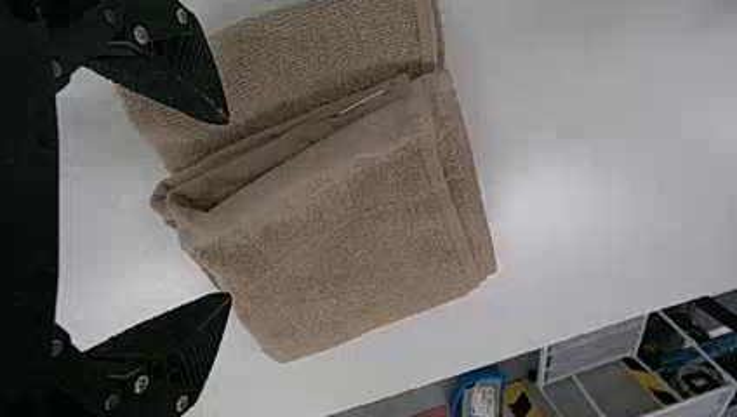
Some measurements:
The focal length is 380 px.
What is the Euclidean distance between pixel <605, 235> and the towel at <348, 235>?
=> around 10.3 in
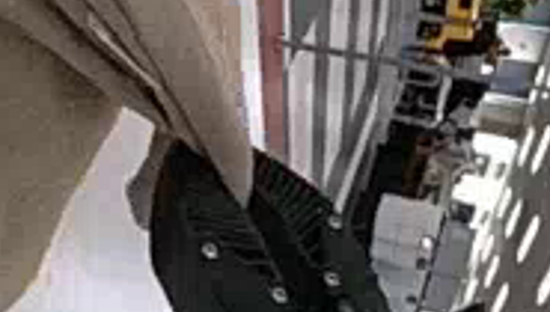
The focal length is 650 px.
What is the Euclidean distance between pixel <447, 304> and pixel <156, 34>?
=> around 346.1 in
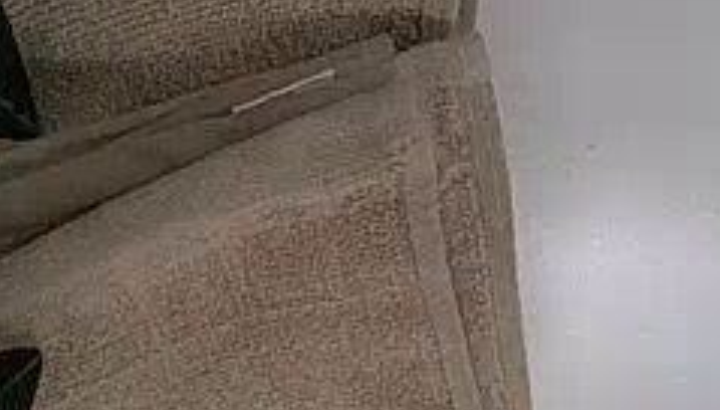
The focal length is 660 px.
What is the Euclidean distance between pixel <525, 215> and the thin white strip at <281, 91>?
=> around 4.4 in
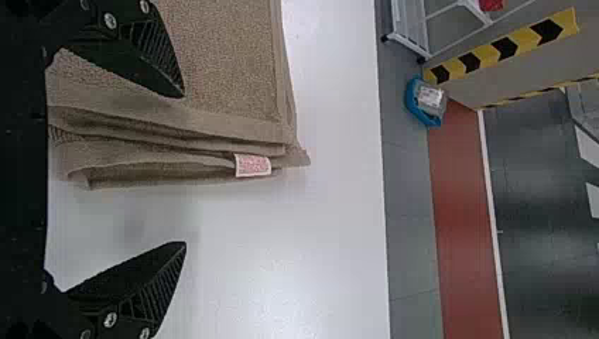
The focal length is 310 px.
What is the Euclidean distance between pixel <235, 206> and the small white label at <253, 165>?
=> around 1.4 in
